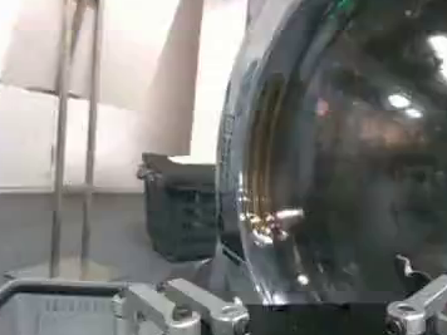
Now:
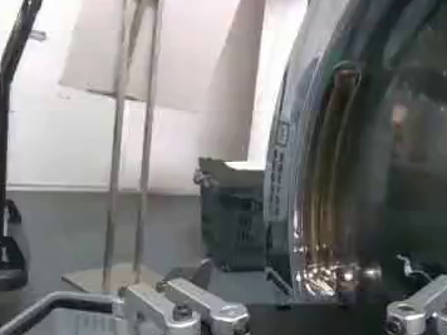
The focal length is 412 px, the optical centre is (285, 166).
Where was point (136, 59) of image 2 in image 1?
[77, 57]
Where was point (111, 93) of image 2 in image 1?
[52, 91]
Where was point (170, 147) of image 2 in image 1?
[108, 145]
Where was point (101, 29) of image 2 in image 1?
[41, 28]
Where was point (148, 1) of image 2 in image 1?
[89, 2]
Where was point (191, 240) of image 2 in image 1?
[137, 235]
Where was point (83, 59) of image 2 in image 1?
[23, 57]
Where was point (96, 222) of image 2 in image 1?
[34, 222]
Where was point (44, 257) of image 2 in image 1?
out of view
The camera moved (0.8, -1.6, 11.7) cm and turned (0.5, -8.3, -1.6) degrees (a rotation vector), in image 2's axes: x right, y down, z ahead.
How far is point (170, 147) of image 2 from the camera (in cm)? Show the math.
Match in image 1: (108, 145)
Lens distortion: small
Without the rotation = (108, 145) rotated by (-0.5, 8.3, 1.6) degrees = (176, 146)
Disparity in x = 176 - 170 = 6 px, too small to triangulate
Depth: about 310.2 cm
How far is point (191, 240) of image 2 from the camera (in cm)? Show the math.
Match in image 1: (137, 235)
Lens distortion: small
Without the rotation = (137, 235) rotated by (-0.5, 8.3, 1.6) degrees = (200, 233)
Disparity in x = 200 - 191 = 9 px, too small to triangulate
Depth: about 204.7 cm
